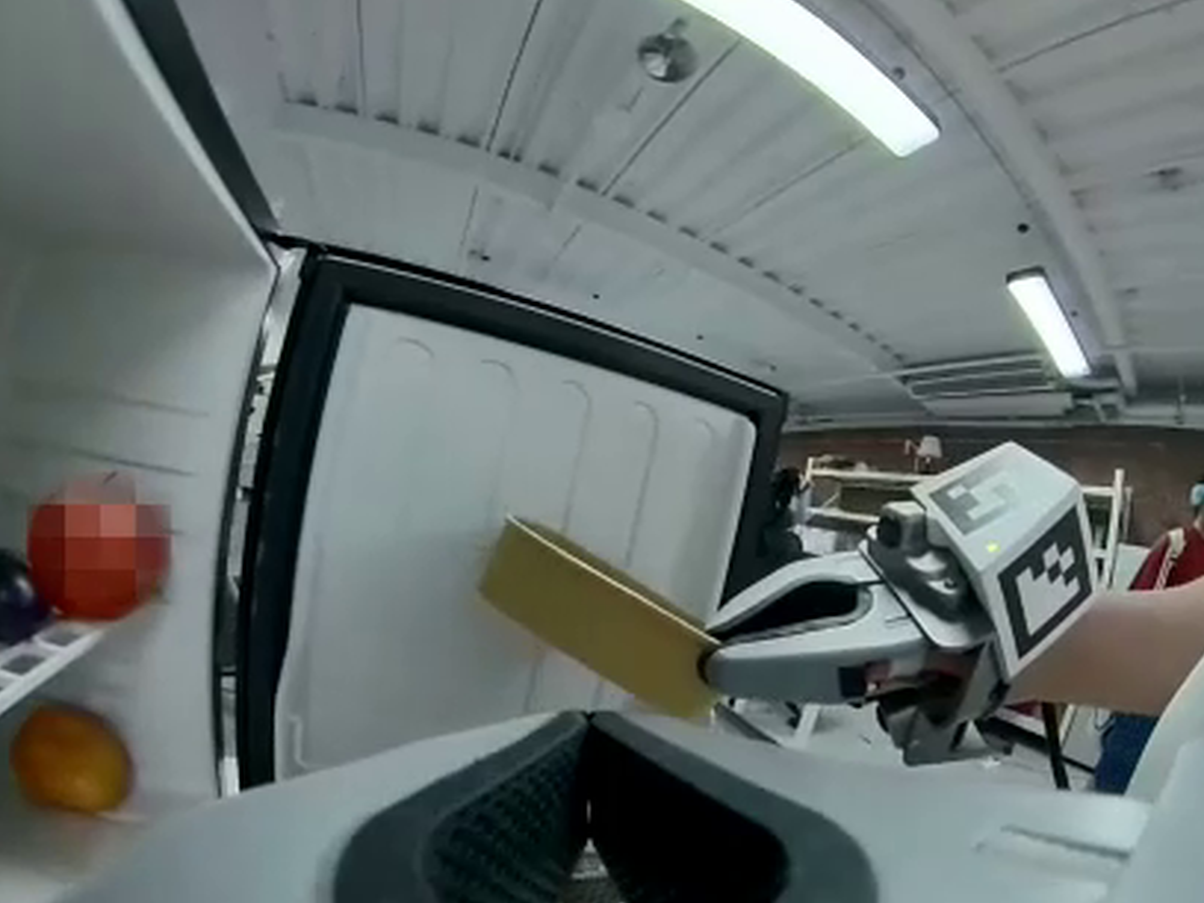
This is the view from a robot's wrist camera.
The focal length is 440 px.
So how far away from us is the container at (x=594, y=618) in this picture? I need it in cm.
about 21.8 cm

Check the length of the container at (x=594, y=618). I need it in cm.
about 12.4 cm

